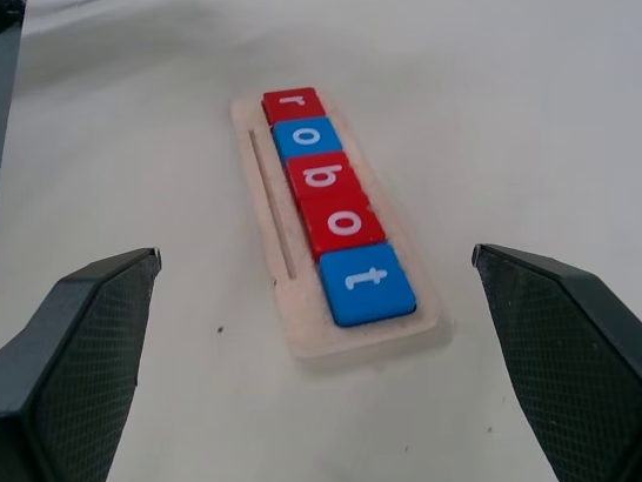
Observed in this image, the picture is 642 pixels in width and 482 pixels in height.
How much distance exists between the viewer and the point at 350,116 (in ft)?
0.85

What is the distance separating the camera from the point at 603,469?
0.07m

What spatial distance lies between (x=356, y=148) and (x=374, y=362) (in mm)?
117

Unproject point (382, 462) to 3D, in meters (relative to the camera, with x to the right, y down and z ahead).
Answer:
(0.018, 0.066, 0.142)

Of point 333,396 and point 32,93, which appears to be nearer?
point 333,396

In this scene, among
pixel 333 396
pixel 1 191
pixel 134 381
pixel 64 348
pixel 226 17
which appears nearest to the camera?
pixel 64 348

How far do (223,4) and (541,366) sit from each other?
0.36 m

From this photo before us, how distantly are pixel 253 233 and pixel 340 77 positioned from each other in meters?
0.14

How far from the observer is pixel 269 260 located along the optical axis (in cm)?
19.4

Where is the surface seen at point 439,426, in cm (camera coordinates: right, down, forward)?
(3.6, 5.7, 14.7)

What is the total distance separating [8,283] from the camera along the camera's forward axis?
194 mm

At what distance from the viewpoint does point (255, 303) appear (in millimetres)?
180

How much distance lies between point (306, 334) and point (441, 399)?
0.165 feet

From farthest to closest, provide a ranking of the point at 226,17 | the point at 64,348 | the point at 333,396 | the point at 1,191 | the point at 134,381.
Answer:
the point at 226,17, the point at 1,191, the point at 333,396, the point at 134,381, the point at 64,348

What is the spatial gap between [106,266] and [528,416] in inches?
3.15

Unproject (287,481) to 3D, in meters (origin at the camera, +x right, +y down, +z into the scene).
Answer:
(-0.010, 0.071, 0.139)

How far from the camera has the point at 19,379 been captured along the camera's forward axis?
55mm

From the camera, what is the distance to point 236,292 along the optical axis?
0.603 ft

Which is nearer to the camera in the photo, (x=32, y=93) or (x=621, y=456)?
(x=621, y=456)

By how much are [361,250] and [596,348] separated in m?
0.12

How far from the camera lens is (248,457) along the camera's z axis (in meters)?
0.14

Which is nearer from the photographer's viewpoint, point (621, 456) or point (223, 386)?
point (621, 456)

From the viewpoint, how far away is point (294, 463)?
0.14m
